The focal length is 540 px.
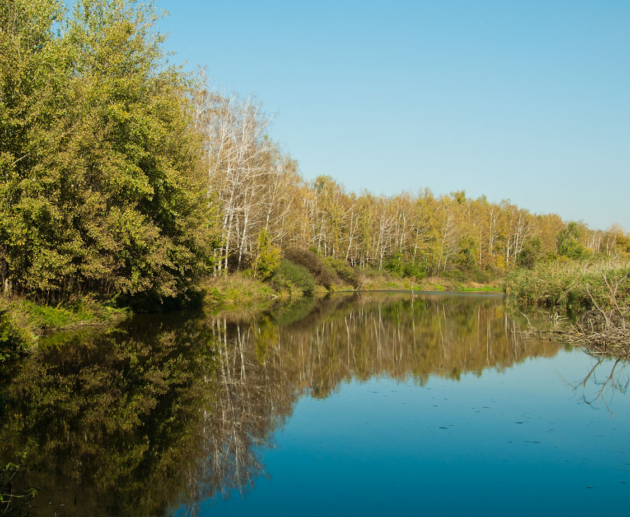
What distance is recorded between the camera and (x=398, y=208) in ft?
259

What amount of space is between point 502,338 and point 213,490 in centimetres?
1674

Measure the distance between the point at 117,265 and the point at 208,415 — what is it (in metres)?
14.9

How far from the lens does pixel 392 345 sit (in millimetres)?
19141

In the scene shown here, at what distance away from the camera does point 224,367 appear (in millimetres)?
13867

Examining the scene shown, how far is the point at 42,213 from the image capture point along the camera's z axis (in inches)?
653

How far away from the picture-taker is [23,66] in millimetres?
16516

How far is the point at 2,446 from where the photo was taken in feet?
24.1

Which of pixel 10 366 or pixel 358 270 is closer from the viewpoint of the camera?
pixel 10 366

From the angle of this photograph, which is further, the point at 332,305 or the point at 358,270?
the point at 358,270

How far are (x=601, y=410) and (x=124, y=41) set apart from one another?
23.2 m

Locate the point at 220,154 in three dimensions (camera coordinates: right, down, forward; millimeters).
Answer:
(-6670, -7345, 38031)

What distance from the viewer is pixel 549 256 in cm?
7806

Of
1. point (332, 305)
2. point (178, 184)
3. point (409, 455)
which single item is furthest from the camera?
point (332, 305)

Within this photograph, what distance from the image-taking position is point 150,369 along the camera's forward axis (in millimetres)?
12906

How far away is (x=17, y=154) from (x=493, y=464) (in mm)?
16010

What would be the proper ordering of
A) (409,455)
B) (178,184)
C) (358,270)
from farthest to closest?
(358,270) > (178,184) > (409,455)

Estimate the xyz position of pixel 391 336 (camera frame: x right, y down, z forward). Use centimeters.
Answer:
(308, 315, 2169)

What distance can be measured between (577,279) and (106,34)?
84.8 ft

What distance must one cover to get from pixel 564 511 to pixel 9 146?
56.6ft

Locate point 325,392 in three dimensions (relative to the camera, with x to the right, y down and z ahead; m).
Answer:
(0.22, 2.99, 11.92)

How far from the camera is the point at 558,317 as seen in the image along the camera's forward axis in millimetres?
21391

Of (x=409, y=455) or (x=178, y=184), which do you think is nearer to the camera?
(x=409, y=455)
